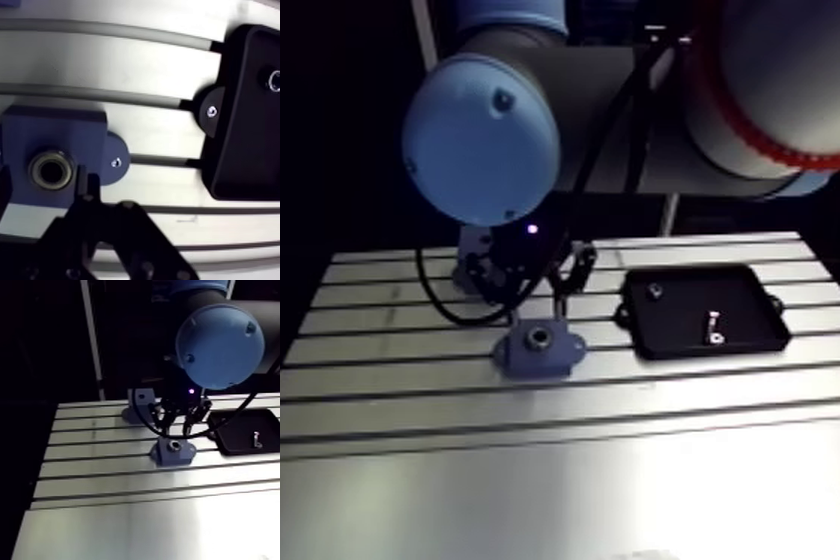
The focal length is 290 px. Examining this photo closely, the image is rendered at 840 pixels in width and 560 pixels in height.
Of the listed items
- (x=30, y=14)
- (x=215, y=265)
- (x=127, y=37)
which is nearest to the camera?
(x=30, y=14)

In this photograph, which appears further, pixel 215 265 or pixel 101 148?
pixel 215 265

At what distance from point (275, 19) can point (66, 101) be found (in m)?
0.187

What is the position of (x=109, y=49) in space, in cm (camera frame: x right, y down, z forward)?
(-2.1, -6.5, 20.0)

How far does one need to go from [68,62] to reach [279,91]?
0.587 ft

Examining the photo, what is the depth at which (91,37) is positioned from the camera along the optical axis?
0.636 ft

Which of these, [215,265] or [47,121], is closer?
[47,121]

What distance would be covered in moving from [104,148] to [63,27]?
9.6 centimetres

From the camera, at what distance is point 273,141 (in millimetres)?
249

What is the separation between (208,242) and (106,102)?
0.186 meters

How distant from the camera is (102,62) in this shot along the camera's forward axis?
7.97 inches

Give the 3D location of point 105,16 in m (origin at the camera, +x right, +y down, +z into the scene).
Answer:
(-0.022, -0.088, 0.189)

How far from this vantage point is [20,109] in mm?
196

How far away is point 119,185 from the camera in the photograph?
0.244m

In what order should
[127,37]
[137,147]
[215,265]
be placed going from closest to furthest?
[127,37] < [137,147] < [215,265]

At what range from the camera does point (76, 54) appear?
197mm

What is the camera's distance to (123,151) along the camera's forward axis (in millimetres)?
224

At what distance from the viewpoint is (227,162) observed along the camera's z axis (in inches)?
9.80

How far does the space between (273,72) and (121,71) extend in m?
0.122

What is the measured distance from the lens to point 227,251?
11.89 inches

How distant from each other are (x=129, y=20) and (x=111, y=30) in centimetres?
1.6

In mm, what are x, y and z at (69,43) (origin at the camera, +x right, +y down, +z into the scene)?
(-49, -70, 193)

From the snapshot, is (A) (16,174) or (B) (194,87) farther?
(B) (194,87)
